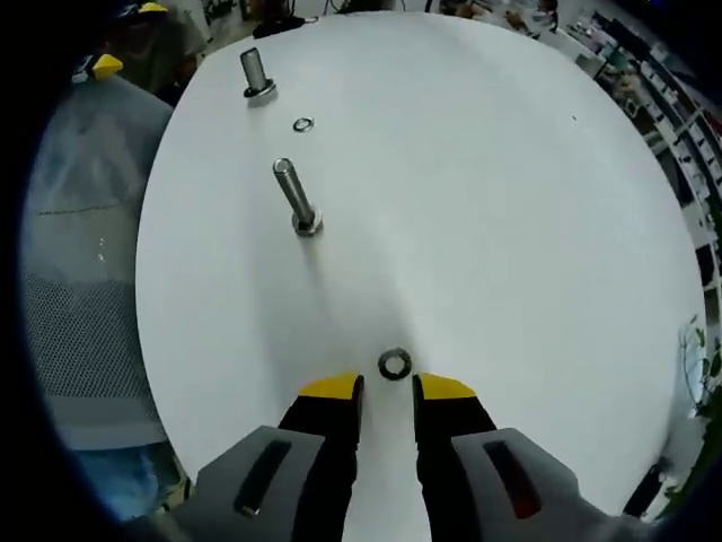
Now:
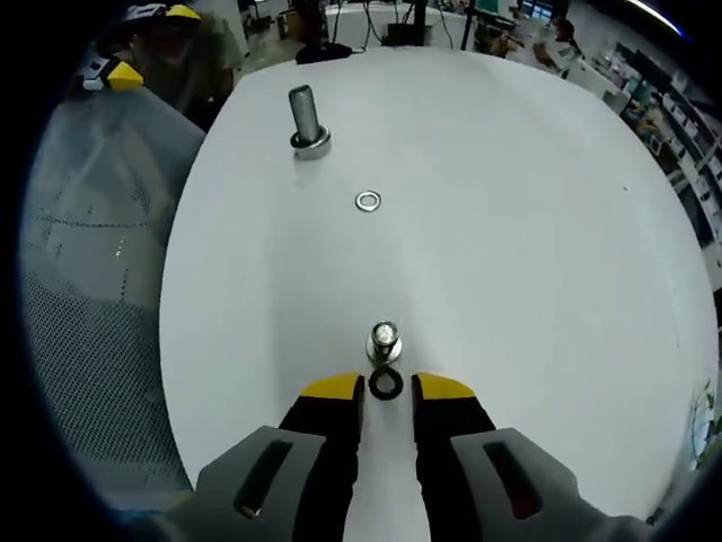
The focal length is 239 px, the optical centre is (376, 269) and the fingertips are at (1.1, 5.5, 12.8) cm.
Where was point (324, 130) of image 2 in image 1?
[271, 81]
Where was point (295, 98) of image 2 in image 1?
[245, 59]
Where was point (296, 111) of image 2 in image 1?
[247, 69]
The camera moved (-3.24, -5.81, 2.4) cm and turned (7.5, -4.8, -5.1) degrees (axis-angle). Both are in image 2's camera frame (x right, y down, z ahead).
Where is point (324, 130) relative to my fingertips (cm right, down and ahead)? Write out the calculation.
In image 1: (271, 81)
Lens distortion: too large to triangulate
Estimated depth ~ 18.9 cm
Right of the camera ~ -4.8 cm
Down from the camera ~ -12.8 cm
Offset = (right, down, depth) - fingertips = (-4.8, -12.8, 18.9) - (1.1, 5.5, 12.8) = (-5.9, -18.3, 6.1) cm
Between the fingers? no
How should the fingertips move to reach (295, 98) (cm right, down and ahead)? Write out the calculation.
In image 1: (245, 59)
Lens distortion: too large to triangulate
Estimated depth ~ 14.4 cm
Right of the camera ~ -6.4 cm
Down from the camera ~ -13.4 cm
Offset = (right, down, depth) - fingertips = (-6.4, -13.4, 14.4) - (1.1, 5.5, 12.8) = (-7.5, -18.9, 1.6) cm
Between the fingers? no
